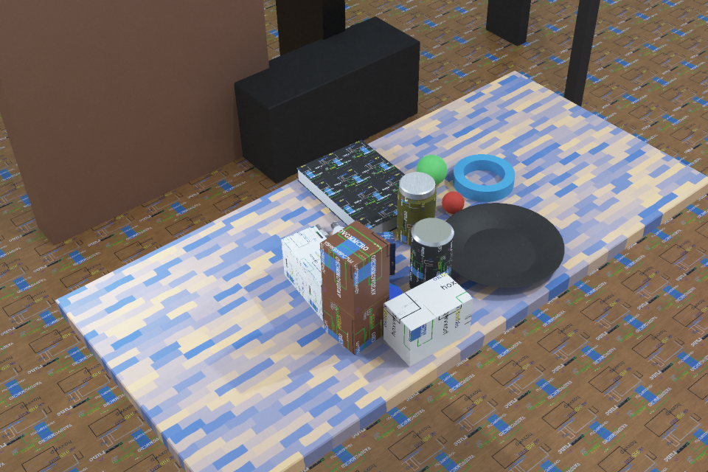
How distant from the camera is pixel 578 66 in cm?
334.9

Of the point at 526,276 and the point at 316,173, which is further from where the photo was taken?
the point at 316,173

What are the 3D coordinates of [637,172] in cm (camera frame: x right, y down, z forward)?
(52.9, -11.8, 169.8)

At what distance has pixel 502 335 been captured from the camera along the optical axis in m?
2.646

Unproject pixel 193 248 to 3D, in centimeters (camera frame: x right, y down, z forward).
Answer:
(-27.6, 2.1, 156.3)

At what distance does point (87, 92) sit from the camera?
2.748 m

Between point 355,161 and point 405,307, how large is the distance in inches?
17.03

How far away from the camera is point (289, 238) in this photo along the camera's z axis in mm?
1456

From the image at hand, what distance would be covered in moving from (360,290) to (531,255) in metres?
0.375

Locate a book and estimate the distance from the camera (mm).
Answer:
(355, 186), 1635 mm

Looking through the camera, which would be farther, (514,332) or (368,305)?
(514,332)

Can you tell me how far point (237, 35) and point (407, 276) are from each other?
1.734 metres

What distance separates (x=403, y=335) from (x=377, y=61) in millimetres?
2012

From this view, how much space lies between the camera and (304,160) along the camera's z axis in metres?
3.220

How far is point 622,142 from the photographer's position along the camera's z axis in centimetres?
176.9

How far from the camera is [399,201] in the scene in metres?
1.507

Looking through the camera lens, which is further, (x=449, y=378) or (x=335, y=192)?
(x=449, y=378)

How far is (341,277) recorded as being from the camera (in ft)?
4.242

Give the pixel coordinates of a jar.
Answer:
[414, 203]
